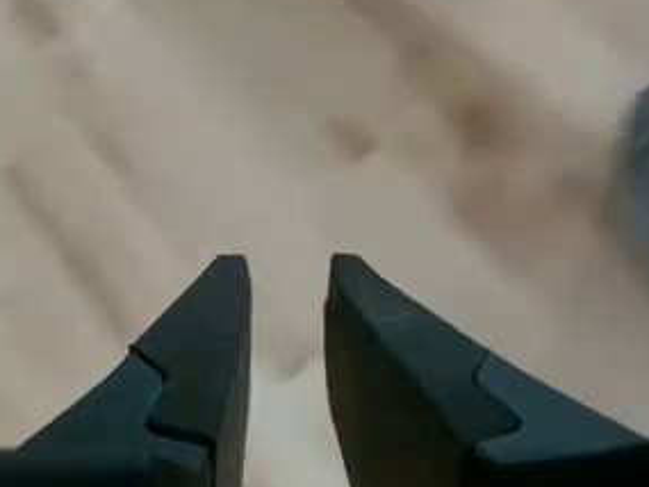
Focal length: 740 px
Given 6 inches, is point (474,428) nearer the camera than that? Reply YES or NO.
YES
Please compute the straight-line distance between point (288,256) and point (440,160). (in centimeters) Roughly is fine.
7 centimeters
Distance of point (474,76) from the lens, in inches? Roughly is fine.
12 inches
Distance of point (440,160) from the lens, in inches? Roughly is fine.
11 inches
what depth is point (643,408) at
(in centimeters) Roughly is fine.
27 centimeters
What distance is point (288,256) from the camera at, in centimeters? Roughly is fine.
29 centimeters
